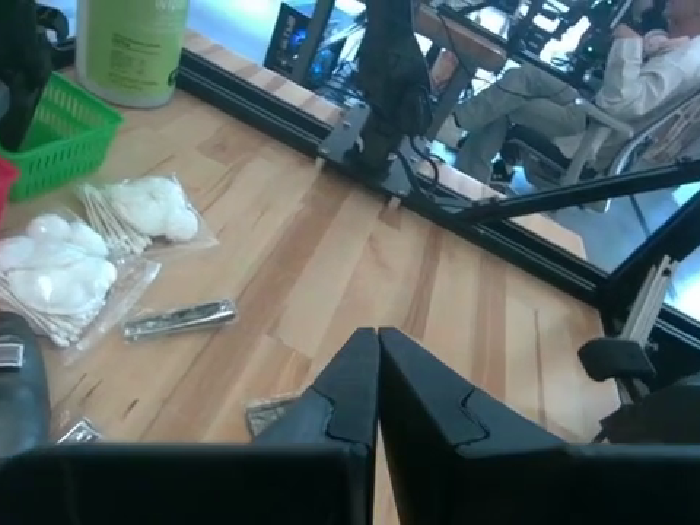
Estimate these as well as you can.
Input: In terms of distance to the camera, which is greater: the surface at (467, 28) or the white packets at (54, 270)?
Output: the surface at (467, 28)
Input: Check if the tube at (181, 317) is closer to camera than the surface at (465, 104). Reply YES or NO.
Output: YES
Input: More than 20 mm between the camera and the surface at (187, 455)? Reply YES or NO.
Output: YES
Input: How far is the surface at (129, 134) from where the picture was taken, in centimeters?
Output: about 49.5 cm
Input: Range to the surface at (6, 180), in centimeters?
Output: about 31.7 cm
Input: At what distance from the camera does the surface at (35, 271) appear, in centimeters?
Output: about 30.8 cm
